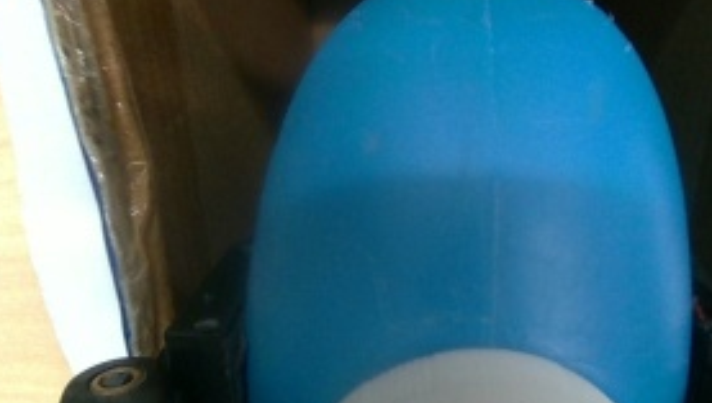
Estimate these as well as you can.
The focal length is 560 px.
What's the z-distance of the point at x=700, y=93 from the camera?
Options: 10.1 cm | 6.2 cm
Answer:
10.1 cm
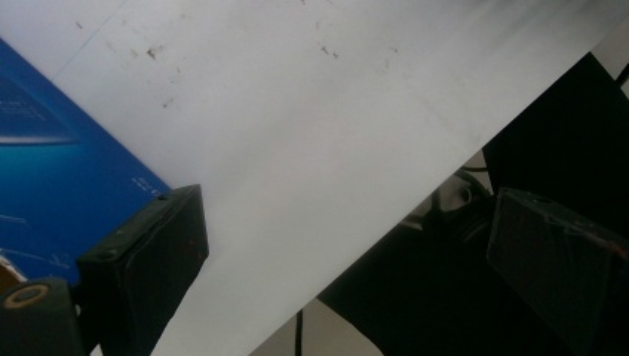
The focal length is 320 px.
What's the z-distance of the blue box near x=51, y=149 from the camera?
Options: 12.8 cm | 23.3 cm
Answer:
23.3 cm
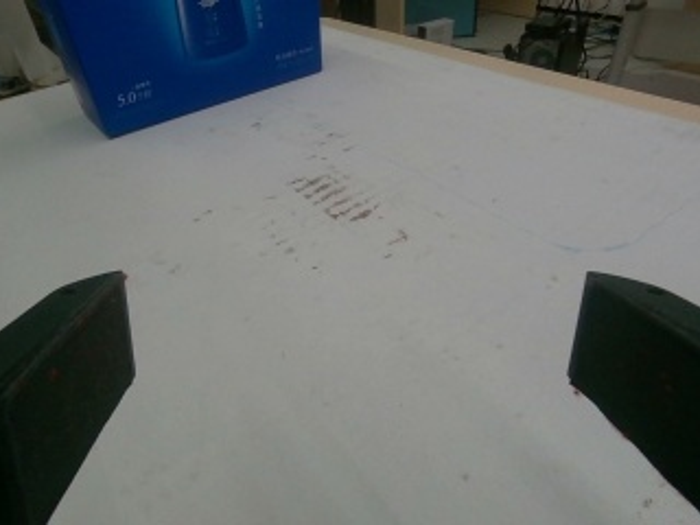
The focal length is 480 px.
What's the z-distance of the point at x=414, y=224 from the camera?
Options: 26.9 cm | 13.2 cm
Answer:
26.9 cm
